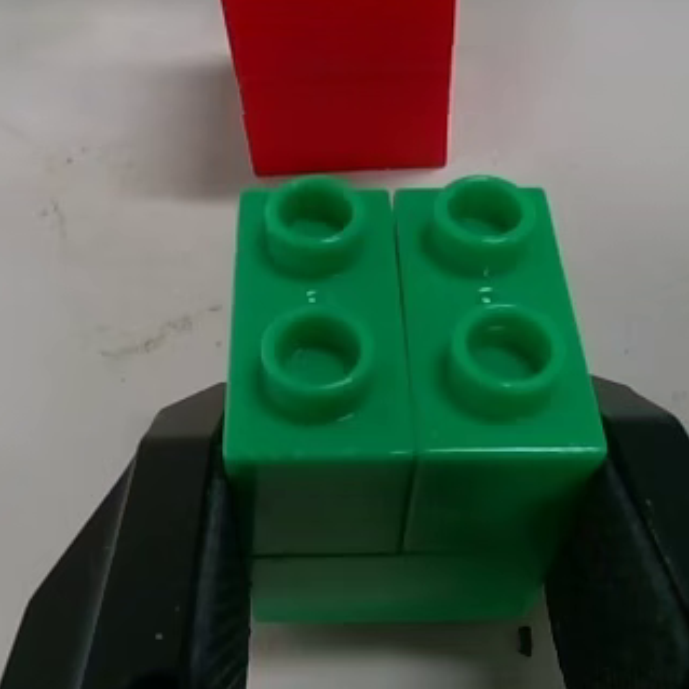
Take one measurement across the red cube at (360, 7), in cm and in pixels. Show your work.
True span ≈ 3.0 cm
Edge pixels: (223, 7), (454, 7)
Span in the image = 454 − 223 = 231 px
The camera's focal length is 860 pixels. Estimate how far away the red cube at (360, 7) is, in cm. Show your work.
Distance = focal length × true span / span in the image = 860 × 3.0 / 231 = 11.2 cm
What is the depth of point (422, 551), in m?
0.086
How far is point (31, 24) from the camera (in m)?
0.165
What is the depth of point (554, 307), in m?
0.080
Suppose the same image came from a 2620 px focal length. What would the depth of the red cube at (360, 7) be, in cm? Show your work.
Distance = focal length × true span / span in the image = 2620 × 3.0 / 231 = 34.0 cm
